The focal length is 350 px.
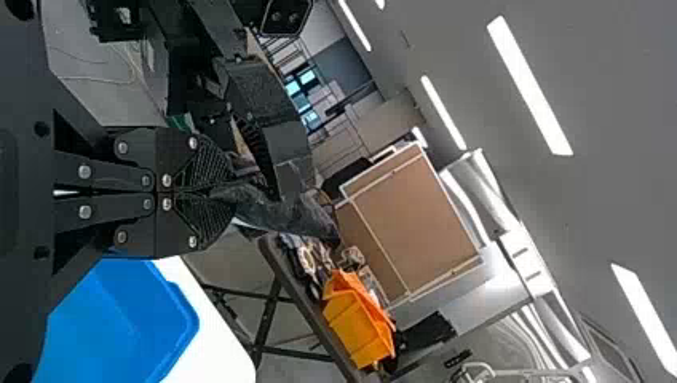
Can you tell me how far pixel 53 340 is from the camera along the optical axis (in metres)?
0.381

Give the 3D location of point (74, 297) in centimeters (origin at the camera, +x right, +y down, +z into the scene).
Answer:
(-33.7, 13.5, 43.0)

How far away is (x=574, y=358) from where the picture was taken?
15.770 ft

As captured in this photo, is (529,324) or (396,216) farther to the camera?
(529,324)

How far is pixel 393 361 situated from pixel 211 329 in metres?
4.678

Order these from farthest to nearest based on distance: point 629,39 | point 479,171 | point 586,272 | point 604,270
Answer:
point 479,171 > point 586,272 > point 604,270 > point 629,39

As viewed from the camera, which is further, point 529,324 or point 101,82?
point 529,324

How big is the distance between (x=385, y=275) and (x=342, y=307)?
2.521m

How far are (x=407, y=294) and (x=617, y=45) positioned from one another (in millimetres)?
2815

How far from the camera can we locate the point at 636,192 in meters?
2.569

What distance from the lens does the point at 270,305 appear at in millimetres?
1583

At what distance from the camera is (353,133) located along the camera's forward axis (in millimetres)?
5923

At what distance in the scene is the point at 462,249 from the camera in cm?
377.6

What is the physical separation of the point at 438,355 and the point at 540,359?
4.826 ft

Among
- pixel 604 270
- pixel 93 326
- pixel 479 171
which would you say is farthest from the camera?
pixel 479 171

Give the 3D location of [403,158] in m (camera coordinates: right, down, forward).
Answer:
(0.627, -0.329, 3.639)

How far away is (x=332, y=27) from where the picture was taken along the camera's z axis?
19.283ft

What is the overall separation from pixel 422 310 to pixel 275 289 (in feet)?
13.631

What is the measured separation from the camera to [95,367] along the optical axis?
0.403 m

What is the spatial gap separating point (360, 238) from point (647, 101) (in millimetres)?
2550

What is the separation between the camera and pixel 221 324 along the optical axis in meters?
0.689

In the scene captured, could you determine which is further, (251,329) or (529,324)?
(529,324)

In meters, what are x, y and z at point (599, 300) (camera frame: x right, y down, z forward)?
(2.873, 1.244, 3.850)
